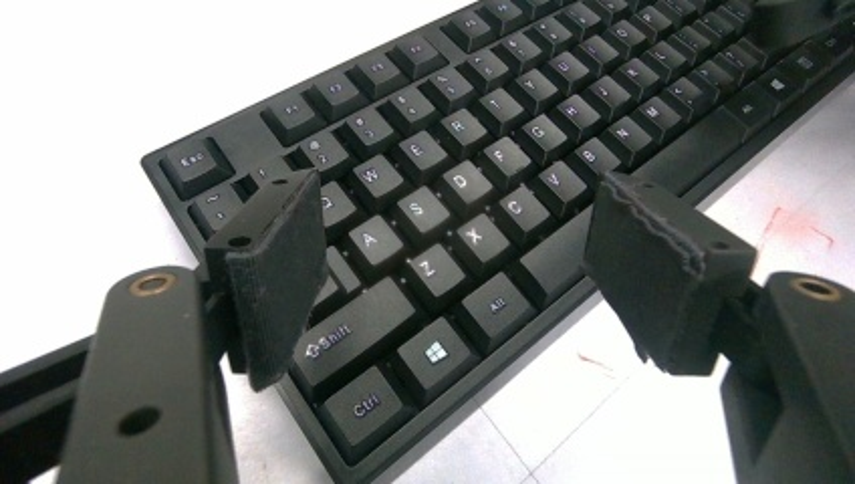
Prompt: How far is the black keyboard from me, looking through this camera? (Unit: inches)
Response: Roughly 6.2 inches

